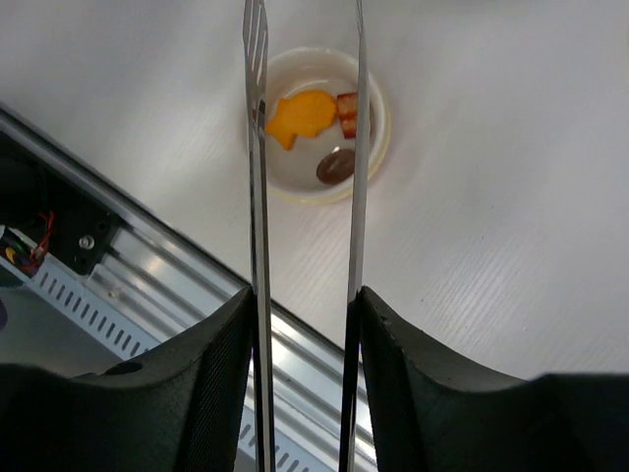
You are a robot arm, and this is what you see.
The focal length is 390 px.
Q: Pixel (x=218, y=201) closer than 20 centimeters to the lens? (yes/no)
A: No
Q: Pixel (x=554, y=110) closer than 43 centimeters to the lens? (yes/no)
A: Yes
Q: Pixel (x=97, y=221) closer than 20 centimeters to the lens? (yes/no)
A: No
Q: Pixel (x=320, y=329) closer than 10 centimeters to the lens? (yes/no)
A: No
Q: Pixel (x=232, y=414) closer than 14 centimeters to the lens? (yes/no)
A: Yes
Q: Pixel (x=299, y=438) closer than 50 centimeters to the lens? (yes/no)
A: Yes
